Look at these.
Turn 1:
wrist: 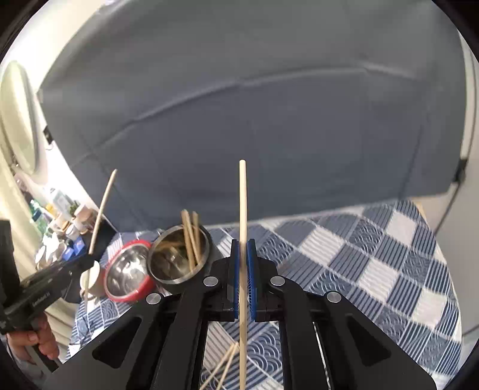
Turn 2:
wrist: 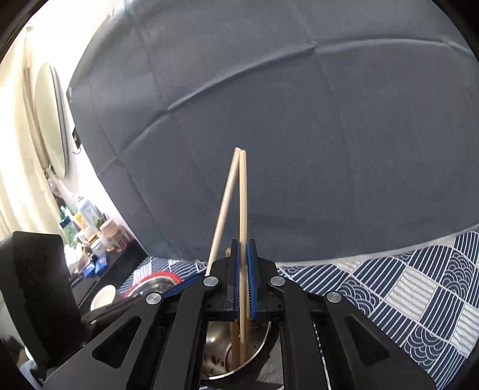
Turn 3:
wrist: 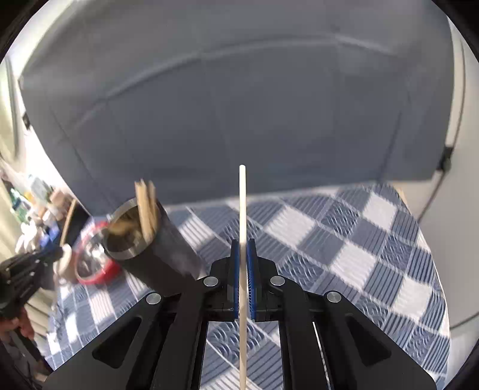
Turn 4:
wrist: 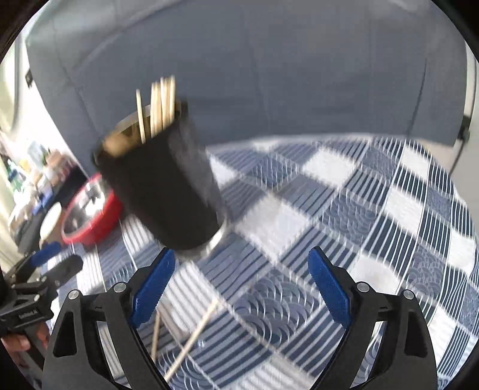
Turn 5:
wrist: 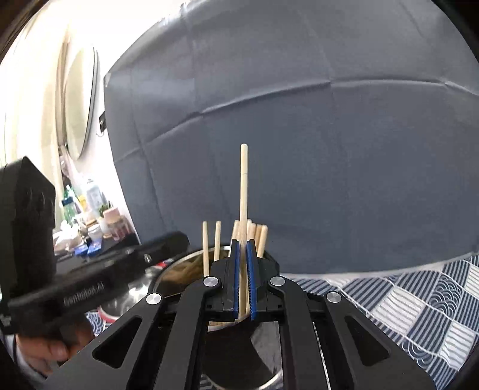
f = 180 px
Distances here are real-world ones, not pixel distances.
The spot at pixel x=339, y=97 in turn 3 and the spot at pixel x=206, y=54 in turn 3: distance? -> 22.8 cm
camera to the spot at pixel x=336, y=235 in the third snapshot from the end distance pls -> 32.0 cm
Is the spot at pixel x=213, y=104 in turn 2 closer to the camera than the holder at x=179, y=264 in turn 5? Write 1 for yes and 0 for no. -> 0
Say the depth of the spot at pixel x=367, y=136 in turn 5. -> 19.1 cm
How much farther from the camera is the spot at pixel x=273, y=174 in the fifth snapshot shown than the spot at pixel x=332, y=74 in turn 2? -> 13.1 cm
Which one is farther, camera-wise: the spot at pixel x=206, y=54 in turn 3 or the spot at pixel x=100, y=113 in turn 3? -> the spot at pixel x=100, y=113 in turn 3
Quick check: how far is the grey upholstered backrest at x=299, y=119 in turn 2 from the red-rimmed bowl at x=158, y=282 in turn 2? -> 38.7 cm
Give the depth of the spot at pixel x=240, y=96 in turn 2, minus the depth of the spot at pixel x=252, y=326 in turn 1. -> -8.0 cm
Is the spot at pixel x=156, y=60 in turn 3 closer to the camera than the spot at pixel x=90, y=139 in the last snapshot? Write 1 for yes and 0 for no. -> 1
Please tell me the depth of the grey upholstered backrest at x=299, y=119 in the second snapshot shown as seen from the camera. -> 18.4 cm
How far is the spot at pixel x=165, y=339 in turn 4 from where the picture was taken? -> 15.5 cm
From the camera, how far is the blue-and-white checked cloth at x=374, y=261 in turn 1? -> 28.3 cm
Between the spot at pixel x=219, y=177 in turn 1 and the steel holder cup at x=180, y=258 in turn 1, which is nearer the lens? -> the steel holder cup at x=180, y=258 in turn 1
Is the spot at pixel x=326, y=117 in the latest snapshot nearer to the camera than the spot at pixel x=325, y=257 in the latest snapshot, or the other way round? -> the spot at pixel x=326, y=117 in the latest snapshot
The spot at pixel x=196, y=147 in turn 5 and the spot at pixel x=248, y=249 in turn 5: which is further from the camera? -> the spot at pixel x=196, y=147 in turn 5
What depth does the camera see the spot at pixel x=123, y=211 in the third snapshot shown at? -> 25.1 cm
